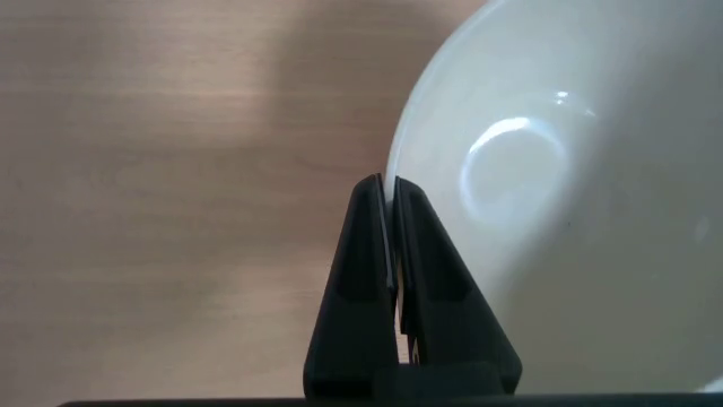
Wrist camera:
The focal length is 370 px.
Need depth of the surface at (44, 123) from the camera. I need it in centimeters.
17.1
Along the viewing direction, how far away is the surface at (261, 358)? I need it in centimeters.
17.4
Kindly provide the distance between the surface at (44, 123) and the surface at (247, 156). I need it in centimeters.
9.4
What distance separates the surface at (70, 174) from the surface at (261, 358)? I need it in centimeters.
12.4
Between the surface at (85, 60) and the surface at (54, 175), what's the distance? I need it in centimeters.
5.8
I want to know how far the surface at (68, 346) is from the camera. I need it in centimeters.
16.2
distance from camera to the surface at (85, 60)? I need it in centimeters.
17.8
